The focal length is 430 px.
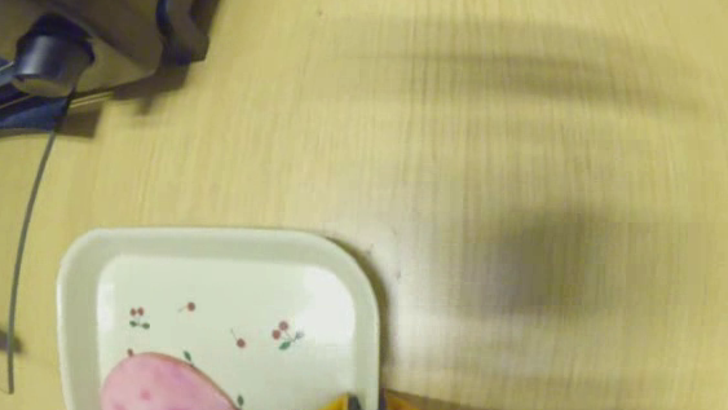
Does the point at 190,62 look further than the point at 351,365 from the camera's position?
Yes

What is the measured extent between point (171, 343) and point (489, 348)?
12.4 cm

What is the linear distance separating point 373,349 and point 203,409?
0.250ft

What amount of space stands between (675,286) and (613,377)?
0.047 metres

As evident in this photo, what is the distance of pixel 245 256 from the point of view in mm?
148

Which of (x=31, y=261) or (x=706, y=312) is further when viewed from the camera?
(x=31, y=261)

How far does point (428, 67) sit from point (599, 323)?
13.0cm

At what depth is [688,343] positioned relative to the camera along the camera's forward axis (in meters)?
0.116

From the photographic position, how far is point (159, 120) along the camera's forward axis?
179 mm

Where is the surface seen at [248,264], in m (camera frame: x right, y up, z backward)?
(-0.043, -0.025, -0.149)

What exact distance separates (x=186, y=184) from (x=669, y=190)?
0.201m

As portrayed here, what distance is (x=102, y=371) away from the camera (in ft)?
0.489

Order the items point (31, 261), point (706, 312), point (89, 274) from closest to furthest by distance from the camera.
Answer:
point (706, 312) < point (89, 274) < point (31, 261)

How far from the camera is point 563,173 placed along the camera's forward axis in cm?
14.1

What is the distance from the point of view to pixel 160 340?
0.483 feet

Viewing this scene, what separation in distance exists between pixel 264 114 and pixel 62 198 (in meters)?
0.129

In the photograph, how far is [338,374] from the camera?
135 millimetres

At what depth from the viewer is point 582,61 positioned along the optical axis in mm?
150

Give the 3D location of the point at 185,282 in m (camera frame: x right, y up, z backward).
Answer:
(-0.072, -0.034, -0.151)

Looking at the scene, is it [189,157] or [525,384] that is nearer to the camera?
[525,384]

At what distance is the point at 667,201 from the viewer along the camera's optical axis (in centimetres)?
13.1

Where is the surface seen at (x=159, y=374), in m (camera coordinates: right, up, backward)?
(-0.085, -0.077, -0.141)

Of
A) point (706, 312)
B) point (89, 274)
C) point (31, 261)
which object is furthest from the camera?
point (31, 261)
